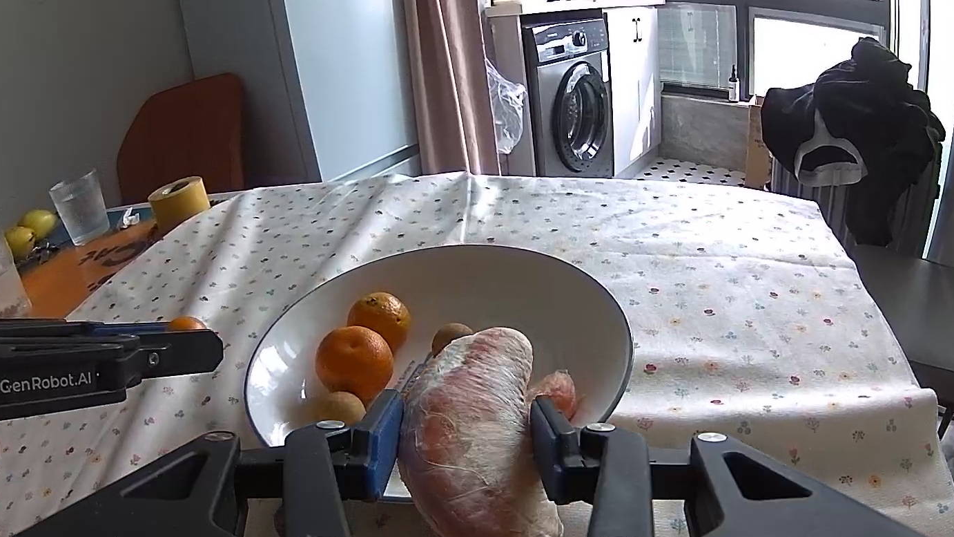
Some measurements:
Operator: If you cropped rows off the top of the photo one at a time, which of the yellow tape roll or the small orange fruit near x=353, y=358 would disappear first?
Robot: the yellow tape roll
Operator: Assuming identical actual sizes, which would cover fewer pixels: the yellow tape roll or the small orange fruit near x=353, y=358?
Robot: the yellow tape roll
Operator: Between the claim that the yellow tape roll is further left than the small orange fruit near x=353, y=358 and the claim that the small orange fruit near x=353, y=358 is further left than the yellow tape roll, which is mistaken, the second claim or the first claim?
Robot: the second claim
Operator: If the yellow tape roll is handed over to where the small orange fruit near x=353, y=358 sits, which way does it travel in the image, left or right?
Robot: right
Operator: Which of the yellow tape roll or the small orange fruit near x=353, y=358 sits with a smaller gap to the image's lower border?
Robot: the small orange fruit
